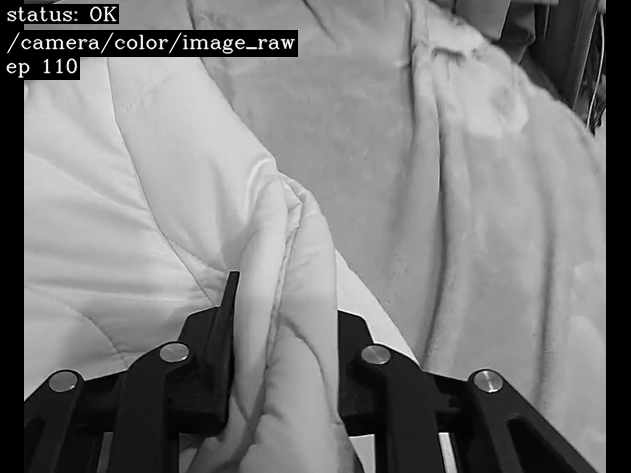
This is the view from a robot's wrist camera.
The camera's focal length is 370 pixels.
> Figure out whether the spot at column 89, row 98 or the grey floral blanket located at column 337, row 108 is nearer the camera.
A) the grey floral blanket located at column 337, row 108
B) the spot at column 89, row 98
B)
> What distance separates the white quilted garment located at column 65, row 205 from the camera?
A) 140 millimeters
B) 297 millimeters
A)
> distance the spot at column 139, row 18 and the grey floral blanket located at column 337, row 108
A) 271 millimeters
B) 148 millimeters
A)
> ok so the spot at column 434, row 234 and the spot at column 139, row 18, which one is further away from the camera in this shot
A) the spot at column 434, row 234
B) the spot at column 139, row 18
B)
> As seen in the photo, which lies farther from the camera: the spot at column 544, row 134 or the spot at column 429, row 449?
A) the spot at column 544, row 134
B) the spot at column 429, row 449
A)
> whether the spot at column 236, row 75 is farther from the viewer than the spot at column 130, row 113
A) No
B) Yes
B)
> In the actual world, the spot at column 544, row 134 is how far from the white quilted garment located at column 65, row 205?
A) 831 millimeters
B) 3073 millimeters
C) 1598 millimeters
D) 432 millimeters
D)
